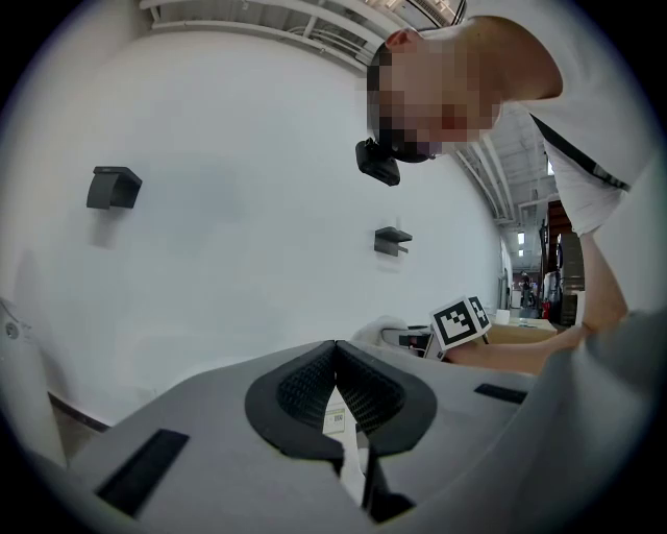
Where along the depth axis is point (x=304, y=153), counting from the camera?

621 mm

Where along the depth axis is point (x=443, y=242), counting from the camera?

1174 mm

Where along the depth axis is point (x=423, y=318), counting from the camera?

972 mm

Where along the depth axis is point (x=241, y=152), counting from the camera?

494 mm

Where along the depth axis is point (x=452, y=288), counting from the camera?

1240 mm

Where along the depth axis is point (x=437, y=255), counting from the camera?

1097 mm

